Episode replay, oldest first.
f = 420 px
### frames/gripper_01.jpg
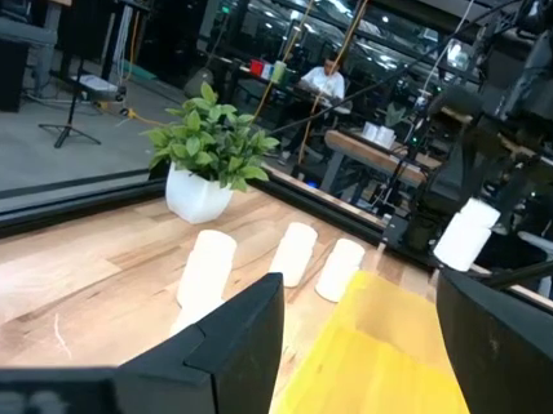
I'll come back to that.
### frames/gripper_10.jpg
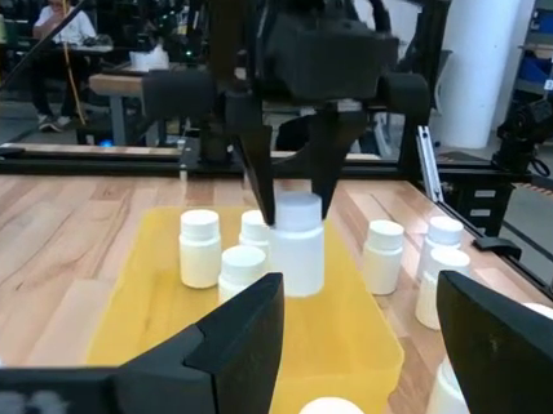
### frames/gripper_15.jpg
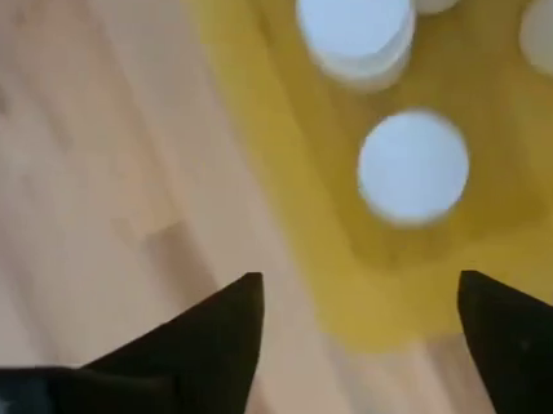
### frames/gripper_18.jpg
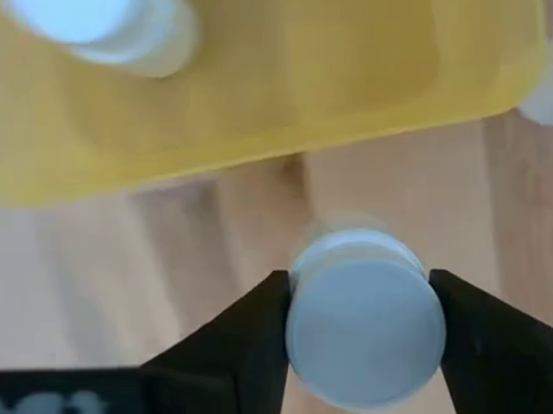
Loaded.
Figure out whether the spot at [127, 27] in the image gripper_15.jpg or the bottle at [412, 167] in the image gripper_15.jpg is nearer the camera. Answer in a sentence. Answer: Checking the bottle at [412, 167] in the image gripper_15.jpg against the spot at [127, 27] in the image gripper_15.jpg, the one with less depth is the bottle at [412, 167] in the image gripper_15.jpg.
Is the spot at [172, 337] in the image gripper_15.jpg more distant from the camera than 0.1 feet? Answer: Yep
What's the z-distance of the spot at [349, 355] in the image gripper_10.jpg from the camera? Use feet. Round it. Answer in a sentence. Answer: The spot at [349, 355] in the image gripper_10.jpg has a depth from the camera of 1 foot.
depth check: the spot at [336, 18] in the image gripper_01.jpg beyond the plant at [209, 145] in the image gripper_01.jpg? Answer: Yep
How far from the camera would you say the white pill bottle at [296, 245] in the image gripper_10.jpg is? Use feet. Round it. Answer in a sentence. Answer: Along the camera's viewing axis, the white pill bottle at [296, 245] in the image gripper_10.jpg is 1 foot out.
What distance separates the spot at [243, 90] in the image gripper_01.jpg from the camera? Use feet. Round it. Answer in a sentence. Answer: The z-distance from the camera to the spot at [243, 90] in the image gripper_01.jpg is 13 feet.
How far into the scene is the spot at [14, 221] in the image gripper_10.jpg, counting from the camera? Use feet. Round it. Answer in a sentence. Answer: The estimated depth of the spot at [14, 221] in the image gripper_10.jpg from the camera is 2 feet.
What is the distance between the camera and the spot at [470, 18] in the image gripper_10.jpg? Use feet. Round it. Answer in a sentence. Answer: The z-distance from the camera to the spot at [470, 18] in the image gripper_10.jpg is 11 feet.
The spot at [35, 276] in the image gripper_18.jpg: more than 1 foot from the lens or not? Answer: Nope
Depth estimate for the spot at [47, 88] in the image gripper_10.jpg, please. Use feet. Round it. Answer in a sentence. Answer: Seen from the camera, the spot at [47, 88] in the image gripper_10.jpg lies at a depth of 14 feet.
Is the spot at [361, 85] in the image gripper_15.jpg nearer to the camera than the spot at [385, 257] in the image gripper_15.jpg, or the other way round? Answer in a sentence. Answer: Looking at the spot at [385, 257] in the image gripper_15.jpg and the spot at [361, 85] in the image gripper_15.jpg, what sits nearer the lens is the spot at [361, 85] in the image gripper_15.jpg.
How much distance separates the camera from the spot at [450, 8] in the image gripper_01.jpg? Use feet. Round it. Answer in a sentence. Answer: The camera's distance to the spot at [450, 8] in the image gripper_01.jpg comes out to 10 feet.
